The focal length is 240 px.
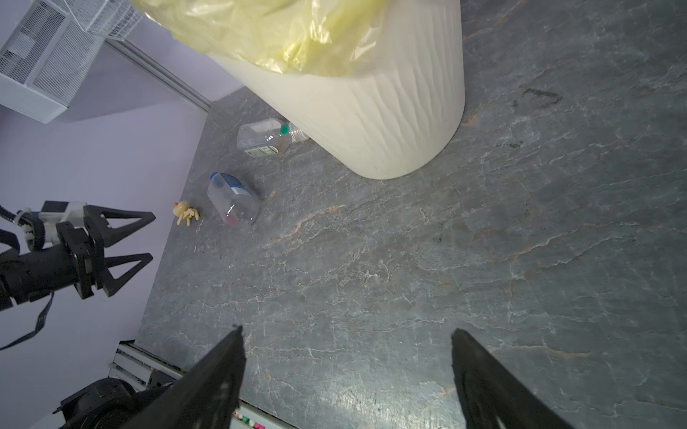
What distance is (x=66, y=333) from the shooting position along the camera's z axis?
0.564m

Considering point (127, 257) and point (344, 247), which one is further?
point (127, 257)

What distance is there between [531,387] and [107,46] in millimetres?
1118

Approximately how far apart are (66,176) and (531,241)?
932mm

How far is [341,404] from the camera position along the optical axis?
12.14 inches

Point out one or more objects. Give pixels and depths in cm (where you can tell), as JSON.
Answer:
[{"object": "red label", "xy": [233, 222], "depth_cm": 48.1}, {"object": "green band", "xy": [285, 130]}, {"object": "bin", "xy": [371, 111], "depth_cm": 23.5}]

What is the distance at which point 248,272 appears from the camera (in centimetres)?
47.4

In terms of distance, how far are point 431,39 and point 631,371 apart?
311mm

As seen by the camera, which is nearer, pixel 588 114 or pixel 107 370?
pixel 588 114

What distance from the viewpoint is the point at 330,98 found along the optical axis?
0.701 feet

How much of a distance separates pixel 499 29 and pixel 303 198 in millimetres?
401

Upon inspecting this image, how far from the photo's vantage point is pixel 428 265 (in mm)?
307

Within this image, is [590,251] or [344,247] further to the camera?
[344,247]

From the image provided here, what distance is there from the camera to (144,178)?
27.19 inches

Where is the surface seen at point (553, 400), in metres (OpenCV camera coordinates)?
(0.186, 0.164, 0.217)

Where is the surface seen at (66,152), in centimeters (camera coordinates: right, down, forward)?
(-68.1, -12.2, 58.0)

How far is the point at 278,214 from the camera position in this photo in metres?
0.481

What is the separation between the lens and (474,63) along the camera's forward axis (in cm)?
36.4
